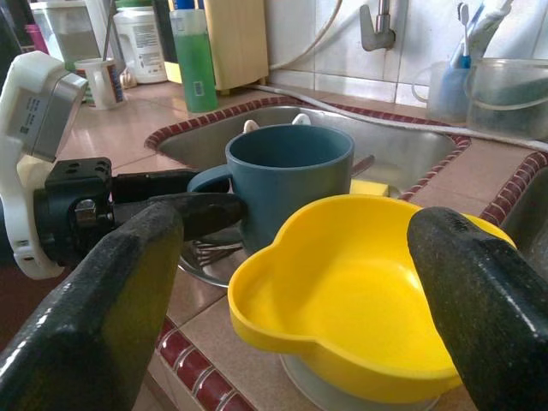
From the lens, the point at (295, 56) is about 76.2 centimeters away.
The range from the camera to the point at (262, 152) is 25.9 centimeters.
Seen from the camera, the point at (280, 205) lies at a depth of 20.9 centimeters.
Looking at the point at (497, 279) and the point at (52, 239), the camera sits closer to the point at (497, 279).
Taking depth into account, the point at (497, 279) and the point at (280, 205) are 15.1 centimeters apart.
Going straight from the point at (295, 56) to the point at (143, 235) covers 76.6 centimeters.
The vector from the point at (262, 152) to the point at (166, 301) has a length of 18.4 centimeters.
The z-distance from the camera to the point at (143, 235) is 7.6 centimeters.
